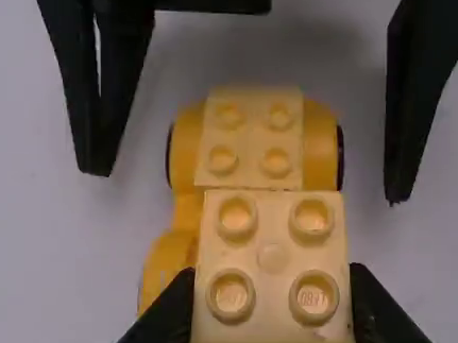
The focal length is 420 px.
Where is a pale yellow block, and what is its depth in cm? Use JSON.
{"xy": [273, 309], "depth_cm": 8.1}
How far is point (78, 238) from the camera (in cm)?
15.6
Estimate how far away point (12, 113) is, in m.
0.188
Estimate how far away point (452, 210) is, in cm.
15.9
